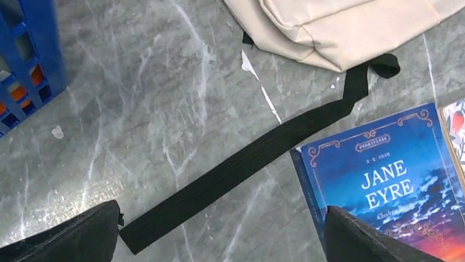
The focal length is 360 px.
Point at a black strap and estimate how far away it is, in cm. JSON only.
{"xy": [171, 213], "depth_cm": 31.1}
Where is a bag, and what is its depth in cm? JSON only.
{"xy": [306, 0], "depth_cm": 32.3}
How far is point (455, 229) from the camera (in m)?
0.348
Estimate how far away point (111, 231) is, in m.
0.142
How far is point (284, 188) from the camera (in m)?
0.339
